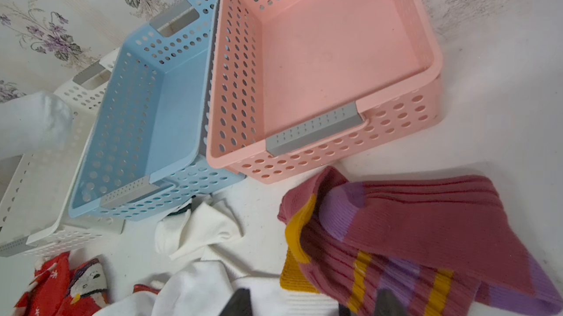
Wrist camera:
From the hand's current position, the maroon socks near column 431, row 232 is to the right.
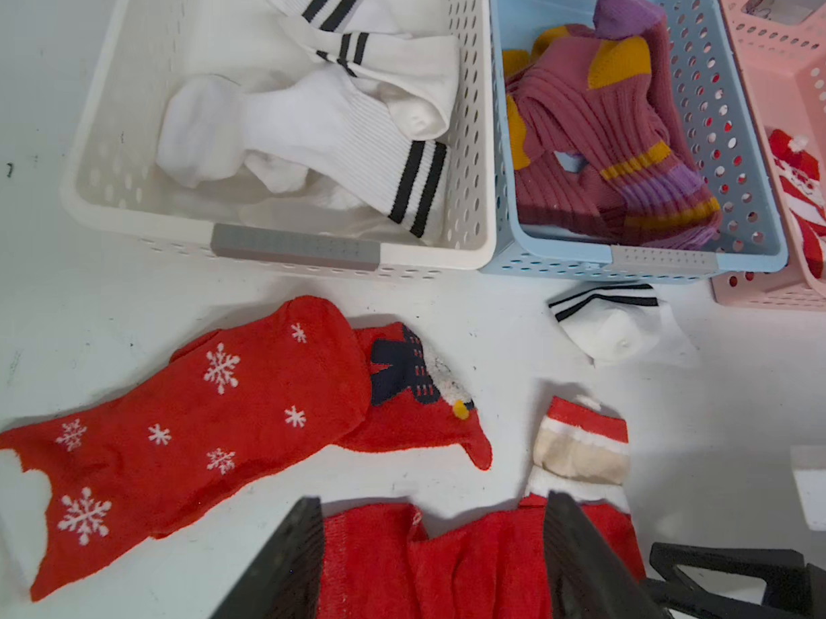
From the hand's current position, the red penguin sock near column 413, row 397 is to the left.
